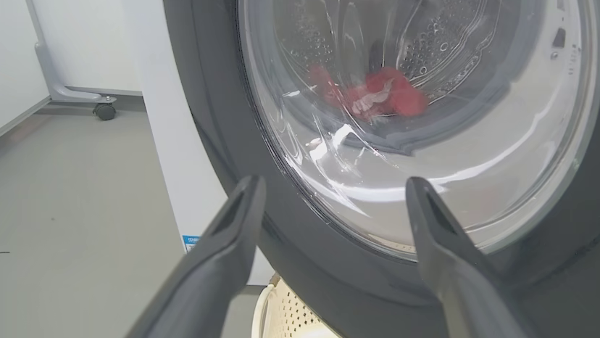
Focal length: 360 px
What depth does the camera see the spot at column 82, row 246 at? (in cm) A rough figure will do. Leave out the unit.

71

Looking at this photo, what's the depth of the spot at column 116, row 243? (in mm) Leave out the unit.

716

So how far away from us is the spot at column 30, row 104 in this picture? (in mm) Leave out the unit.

994

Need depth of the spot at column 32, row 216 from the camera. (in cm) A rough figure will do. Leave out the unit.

78

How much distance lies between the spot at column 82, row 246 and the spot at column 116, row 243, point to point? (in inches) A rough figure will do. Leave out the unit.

2

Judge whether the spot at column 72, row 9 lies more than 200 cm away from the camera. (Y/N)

N

